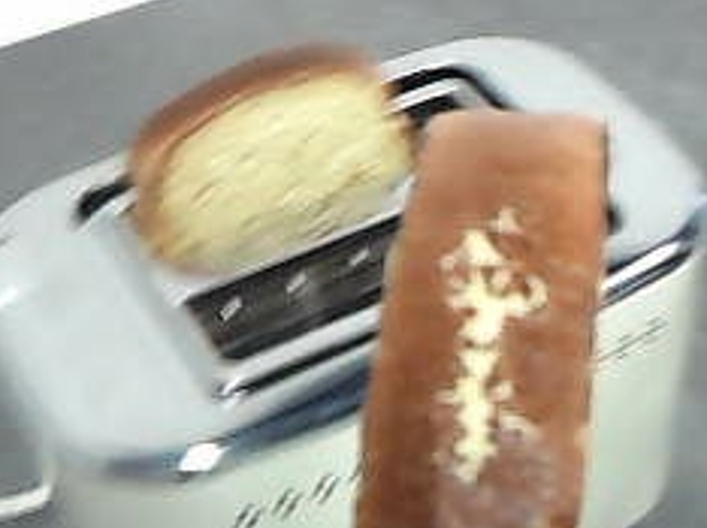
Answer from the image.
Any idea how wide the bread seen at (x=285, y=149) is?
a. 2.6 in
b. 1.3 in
a. 2.6 in
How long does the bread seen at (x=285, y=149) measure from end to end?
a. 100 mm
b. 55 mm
a. 100 mm
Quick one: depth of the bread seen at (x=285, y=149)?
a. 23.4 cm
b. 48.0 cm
b. 48.0 cm
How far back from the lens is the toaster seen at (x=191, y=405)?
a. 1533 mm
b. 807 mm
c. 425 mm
c. 425 mm
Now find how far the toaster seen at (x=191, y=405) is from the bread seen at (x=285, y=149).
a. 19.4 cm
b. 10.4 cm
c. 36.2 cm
b. 10.4 cm
